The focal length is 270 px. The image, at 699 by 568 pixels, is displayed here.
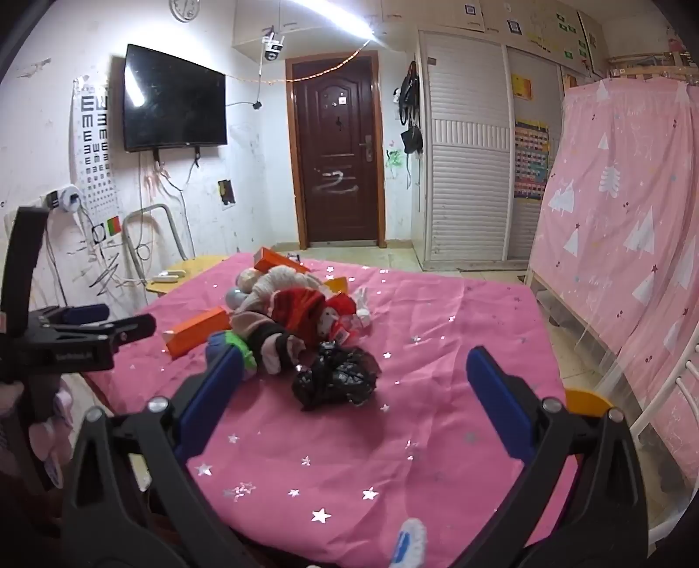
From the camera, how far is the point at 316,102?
2.204 meters

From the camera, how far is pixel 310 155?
7.978ft

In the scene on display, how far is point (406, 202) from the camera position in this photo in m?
2.536

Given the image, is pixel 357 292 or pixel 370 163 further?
pixel 370 163

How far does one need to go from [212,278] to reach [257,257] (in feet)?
0.560

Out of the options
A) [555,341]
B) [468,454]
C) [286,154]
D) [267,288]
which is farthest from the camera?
[286,154]

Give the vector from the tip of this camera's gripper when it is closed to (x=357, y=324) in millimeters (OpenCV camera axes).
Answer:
(1, 12, 138)

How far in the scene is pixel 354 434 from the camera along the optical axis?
17.4 cm

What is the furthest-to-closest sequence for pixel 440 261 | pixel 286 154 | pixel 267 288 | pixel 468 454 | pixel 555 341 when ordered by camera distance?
pixel 286 154, pixel 440 261, pixel 555 341, pixel 267 288, pixel 468 454

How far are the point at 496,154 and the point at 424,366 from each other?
2066 millimetres

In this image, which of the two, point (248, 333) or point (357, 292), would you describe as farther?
point (357, 292)

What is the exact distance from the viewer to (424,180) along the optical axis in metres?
1.917

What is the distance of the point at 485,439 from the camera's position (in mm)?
158

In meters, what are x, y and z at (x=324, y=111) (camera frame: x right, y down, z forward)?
(-0.294, -1.585, 2.242)

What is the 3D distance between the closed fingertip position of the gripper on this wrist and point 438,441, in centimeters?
10.9

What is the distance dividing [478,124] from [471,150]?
0.226m

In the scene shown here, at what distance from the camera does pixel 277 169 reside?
2447 millimetres

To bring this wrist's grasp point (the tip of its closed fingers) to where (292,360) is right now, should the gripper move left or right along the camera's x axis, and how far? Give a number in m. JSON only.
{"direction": "left", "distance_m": 0.054}

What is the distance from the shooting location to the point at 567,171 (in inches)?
44.01

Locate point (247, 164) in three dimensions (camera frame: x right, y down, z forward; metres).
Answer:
(-0.932, -0.964, 2.057)

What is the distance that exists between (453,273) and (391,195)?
3.236ft

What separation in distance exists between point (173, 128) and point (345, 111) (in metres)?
1.698

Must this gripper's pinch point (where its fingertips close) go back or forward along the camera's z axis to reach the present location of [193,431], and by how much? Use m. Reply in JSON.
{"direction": "back", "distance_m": 0.067}

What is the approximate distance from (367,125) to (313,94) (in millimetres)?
634

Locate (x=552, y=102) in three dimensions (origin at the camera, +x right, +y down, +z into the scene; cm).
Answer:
(170.5, -150.2, 147.0)

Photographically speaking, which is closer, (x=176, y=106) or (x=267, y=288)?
(x=267, y=288)

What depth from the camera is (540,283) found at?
1497mm
